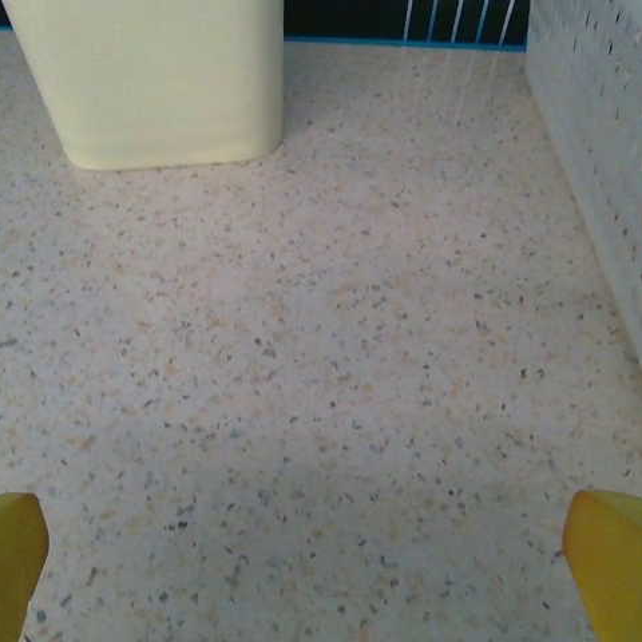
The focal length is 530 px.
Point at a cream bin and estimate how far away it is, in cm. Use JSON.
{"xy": [154, 80], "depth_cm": 23.7}
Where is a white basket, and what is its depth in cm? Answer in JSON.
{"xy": [629, 201], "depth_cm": 19.5}
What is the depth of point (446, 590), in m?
0.144
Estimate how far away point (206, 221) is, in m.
0.246
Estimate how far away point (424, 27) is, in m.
0.395
